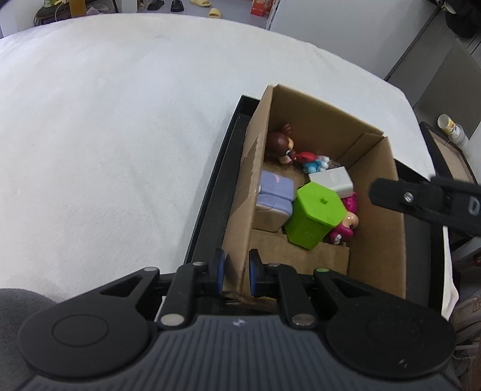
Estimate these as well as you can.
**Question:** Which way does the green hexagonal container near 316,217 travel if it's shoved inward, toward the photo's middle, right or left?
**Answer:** left

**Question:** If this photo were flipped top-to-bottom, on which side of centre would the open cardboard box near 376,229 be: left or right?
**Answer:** right

